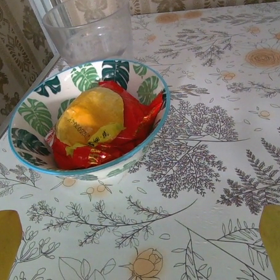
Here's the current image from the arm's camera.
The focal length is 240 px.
Q: How far are you from the leaf-printed bowl @ (35, 116)? Measure from the fingertips. Use cm. Leave out the unit.
A: 15.0
